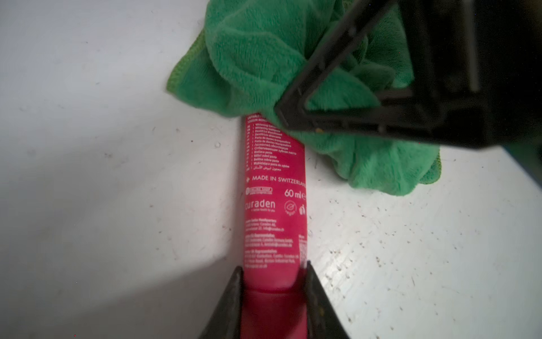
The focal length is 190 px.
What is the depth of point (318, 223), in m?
0.116
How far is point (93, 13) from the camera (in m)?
0.121
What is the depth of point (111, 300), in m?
0.082
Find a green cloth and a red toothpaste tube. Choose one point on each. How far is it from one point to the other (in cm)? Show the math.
Green cloth: pixel (255, 45), depth ≈ 8.8 cm
Red toothpaste tube: pixel (273, 313), depth ≈ 7.6 cm
Gap across the image ≈ 10.8 cm
Depth gap = 8.8 - 7.6 = 1.2 cm
Straight-line distance = sqrt(gap across the image^2 + depth gap^2) = sqrt(10.8^2 + 1.2^2) = 10.9 cm
